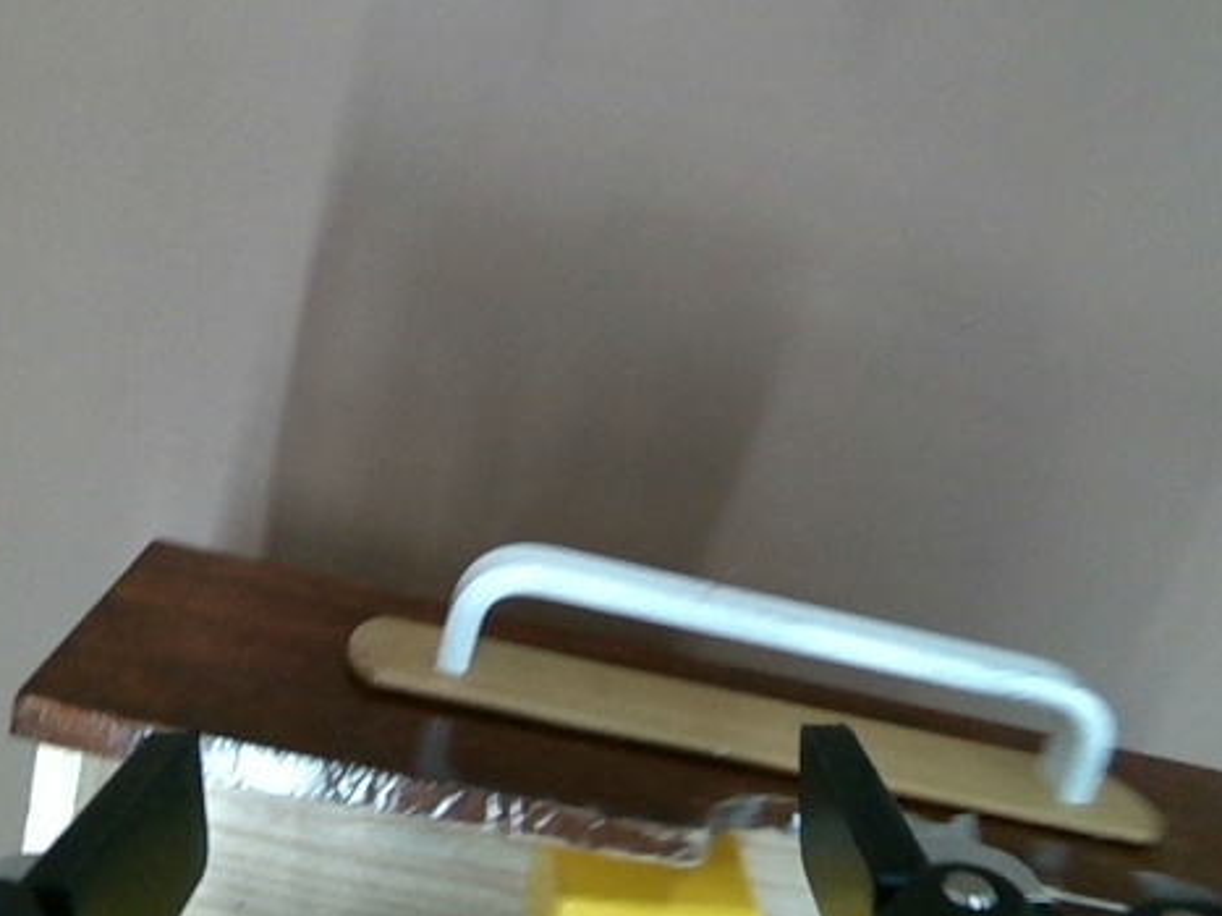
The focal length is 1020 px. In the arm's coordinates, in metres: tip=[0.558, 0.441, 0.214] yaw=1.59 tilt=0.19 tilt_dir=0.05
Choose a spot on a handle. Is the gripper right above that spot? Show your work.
Handle: pixel (542, 571)
Where the gripper would land: (515, 558)
Error right in the picture ~ 0.006 m
Error up in the picture ~ -0.003 m
Picture right, in the arm's axes = (cos(yaw), sin(yaw)) = (cos(1.59), sin(1.59)) = (-0.019, 1.000)
Picture up, in the arm's axes = (-sin(yaw), cos(yaw)) = (-1.000, -0.019)
Move = error right * picture right + error up * picture up = 0.006 * (-0.019, 1.000) + (-0.003) * (-1.000, -0.019) = (0.003, 0.006) m
Goal = tip + move = (0.558, 0.441) + (0.003, 0.006) = (0.561, 0.447) m
Distance to move = sqrt(0.003**2 + 0.006**2) = 0.007 m
Lined up (within 0.02 m)? 0.007 < 0.02, so yes
